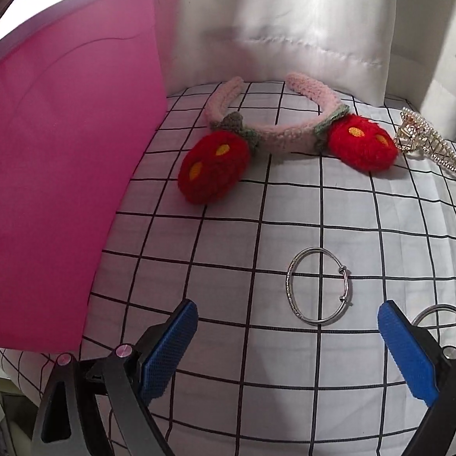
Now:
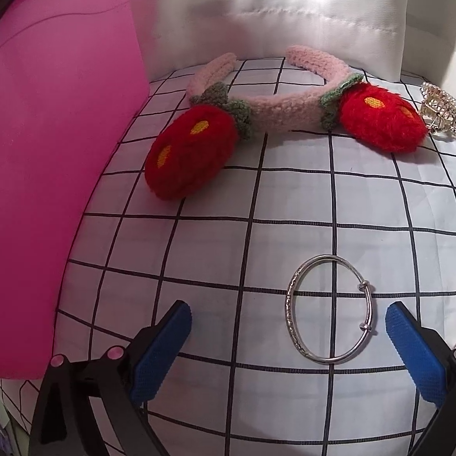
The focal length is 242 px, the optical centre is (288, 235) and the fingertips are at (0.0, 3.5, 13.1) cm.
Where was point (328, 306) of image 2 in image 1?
[316, 283]
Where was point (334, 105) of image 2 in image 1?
[324, 133]
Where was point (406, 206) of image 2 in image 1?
[377, 213]
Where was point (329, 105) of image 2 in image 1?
[320, 134]
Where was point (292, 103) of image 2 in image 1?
[292, 132]
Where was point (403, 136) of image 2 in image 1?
[377, 159]
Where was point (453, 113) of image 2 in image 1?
[425, 136]
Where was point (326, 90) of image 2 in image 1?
[319, 121]
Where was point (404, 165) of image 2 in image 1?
[378, 181]
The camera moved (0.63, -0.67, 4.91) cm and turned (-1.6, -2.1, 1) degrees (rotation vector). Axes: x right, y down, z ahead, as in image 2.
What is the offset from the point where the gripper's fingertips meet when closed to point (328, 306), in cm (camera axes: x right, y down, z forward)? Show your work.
Match in image 1: (316, 283)
Lens distortion: too large to triangulate
Estimated depth ≈ 11.5 cm
Right of the camera ≈ 2.0 cm
Down from the camera ≈ 3.5 cm
Offset = (right, down, depth) - fingertips = (2.0, 3.5, 11.5) - (0.0, 3.5, 13.1) = (2.0, 0.0, -1.6) cm
If I closed now, would that point be between the fingertips? yes
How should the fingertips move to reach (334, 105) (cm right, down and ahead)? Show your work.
Match in image 1: (324, 133)
Lens distortion: too large to triangulate
Estimated depth ≈ 14.9 cm
Right of the camera ≈ 3.2 cm
Down from the camera ≈ -9.1 cm
Offset = (right, down, depth) - fingertips = (3.2, -9.1, 14.9) - (0.0, 3.5, 13.1) = (3.2, -12.6, 1.8) cm
If I closed now, would that point be between the fingertips? no
